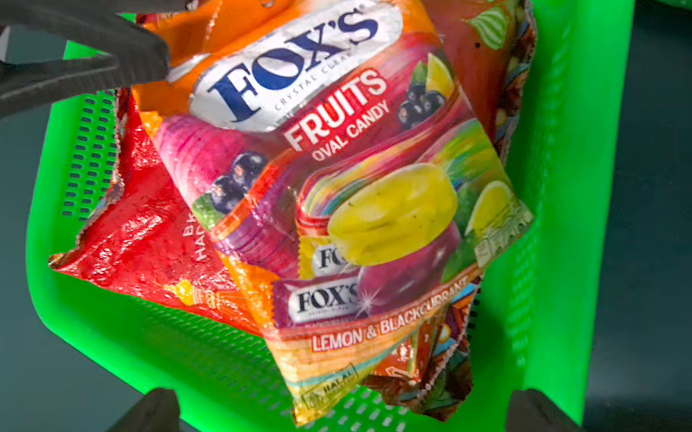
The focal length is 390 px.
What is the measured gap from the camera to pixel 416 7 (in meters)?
0.17

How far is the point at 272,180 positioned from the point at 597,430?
0.20 m

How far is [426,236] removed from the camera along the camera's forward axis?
0.526 ft

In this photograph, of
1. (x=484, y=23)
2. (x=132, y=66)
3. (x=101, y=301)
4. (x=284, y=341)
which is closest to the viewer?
(x=132, y=66)

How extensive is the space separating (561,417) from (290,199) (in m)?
0.10

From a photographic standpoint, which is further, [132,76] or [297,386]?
[297,386]

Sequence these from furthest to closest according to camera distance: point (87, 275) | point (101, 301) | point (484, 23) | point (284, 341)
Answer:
1. point (101, 301)
2. point (87, 275)
3. point (484, 23)
4. point (284, 341)

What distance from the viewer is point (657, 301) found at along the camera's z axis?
20.3 centimetres

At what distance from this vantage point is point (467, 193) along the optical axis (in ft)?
0.54

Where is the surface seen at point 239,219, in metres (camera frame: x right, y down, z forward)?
(-0.040, 0.001, 0.148)

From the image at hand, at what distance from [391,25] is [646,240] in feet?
0.54

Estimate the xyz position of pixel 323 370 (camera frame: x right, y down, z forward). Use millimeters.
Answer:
(-9, 55, 157)

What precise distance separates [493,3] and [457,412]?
187mm

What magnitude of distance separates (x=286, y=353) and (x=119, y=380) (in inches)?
12.42

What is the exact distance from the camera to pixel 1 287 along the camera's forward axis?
20.21 inches

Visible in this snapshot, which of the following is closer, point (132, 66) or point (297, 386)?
point (132, 66)

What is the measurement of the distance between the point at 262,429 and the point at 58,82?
0.528 ft

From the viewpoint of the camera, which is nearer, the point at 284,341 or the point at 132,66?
the point at 132,66

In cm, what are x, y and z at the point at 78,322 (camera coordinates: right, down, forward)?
(-17.9, 6.6, 26.3)

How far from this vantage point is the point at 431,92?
0.534 ft

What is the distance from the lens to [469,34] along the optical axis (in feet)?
0.62

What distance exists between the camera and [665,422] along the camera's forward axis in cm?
19.8

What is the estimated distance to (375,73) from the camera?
0.533ft
